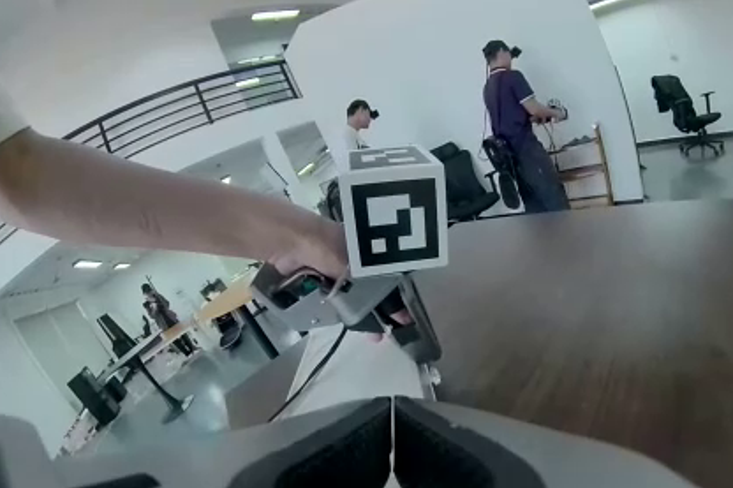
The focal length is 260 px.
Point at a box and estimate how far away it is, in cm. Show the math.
Pixel: (395, 198)
Edge pixels: (344, 215), (444, 203)
Size in the image = sqrt((444 - 344)**2 + (215 - 203)**2) = 101 px
True size ~ 6.0 cm
Distance = focal length * true size / size in the image = 260 * 6.0 / 101 = 15.4 cm
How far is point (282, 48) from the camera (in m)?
3.939
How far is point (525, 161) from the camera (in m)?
1.752
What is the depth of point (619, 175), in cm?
180.8
